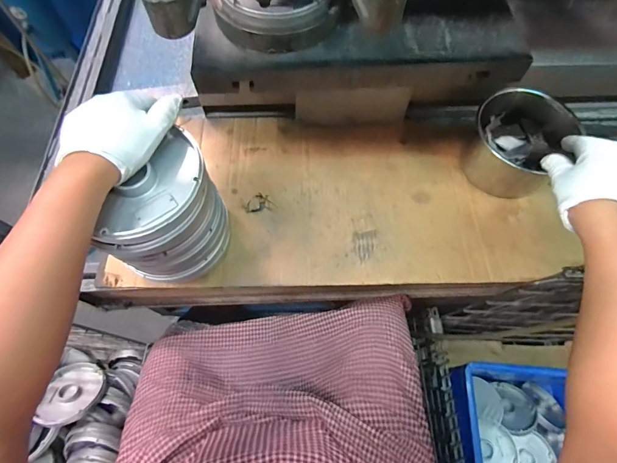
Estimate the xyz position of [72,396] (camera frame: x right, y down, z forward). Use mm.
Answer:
(-514, 361, 764)

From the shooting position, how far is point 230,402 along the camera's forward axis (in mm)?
557

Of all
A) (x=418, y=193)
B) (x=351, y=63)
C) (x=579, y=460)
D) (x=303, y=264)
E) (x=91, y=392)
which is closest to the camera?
(x=579, y=460)

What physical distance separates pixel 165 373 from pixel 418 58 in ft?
2.06

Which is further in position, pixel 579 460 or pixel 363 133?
pixel 363 133

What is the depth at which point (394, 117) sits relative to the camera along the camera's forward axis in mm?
573

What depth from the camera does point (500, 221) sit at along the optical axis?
54.1cm

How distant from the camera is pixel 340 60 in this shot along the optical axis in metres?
0.43

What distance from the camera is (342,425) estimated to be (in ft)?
1.63

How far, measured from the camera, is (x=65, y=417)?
2.373 feet

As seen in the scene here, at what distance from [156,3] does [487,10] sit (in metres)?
0.45

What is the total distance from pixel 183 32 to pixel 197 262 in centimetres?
26.1

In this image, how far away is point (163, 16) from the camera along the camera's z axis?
0.741ft

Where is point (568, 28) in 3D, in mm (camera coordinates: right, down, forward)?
(421, -328, 564)

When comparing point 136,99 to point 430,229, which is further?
point 430,229

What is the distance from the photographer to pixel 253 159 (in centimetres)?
57.3

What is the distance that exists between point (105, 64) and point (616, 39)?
1.01 m

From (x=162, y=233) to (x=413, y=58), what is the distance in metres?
0.36

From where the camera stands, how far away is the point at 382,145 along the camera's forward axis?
590 mm

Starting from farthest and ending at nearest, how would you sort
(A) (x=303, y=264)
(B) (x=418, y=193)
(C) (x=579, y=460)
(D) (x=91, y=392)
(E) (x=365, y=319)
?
(D) (x=91, y=392) > (E) (x=365, y=319) > (B) (x=418, y=193) > (A) (x=303, y=264) > (C) (x=579, y=460)

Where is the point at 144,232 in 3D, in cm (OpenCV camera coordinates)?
(-15.4, 0.1, 32.9)

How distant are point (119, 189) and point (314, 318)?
1.432 ft

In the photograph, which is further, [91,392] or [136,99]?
[91,392]
